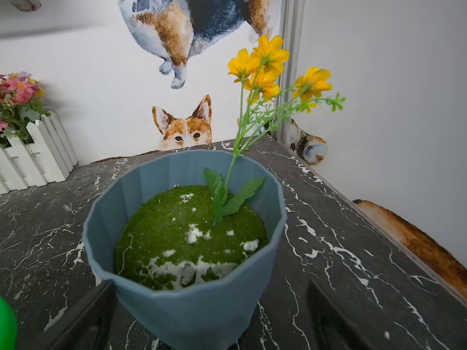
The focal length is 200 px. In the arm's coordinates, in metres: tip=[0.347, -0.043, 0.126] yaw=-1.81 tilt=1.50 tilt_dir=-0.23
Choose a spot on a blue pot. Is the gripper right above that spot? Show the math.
Blue pot: at (191, 303)
Where the gripper would land: (214, 298)
Offset right in the picture ~ -0.013 m
Offset up in the picture ~ 0.001 m
Picture right, in the arm's axes = (cos(yaw), sin(yaw)) = (cos(-1.81), sin(-1.81)) = (-0.237, -0.972)
Picture up, in the arm's axes = (-sin(yaw), cos(yaw)) = (0.972, -0.237)
Move = offset right * picture right + offset up * picture up = -0.013 * (-0.237, -0.972) + 0.001 * (0.972, -0.237) = (0.004, 0.012) m
Target = tip + move = (0.347, -0.043) + (0.004, 0.012) = (0.351, -0.031) m
Length of the move = sqrt(0.004**2 + 0.012**2) = 0.013 m
Lined up (within 0.02 m)? 0.013 < 0.02, so yes
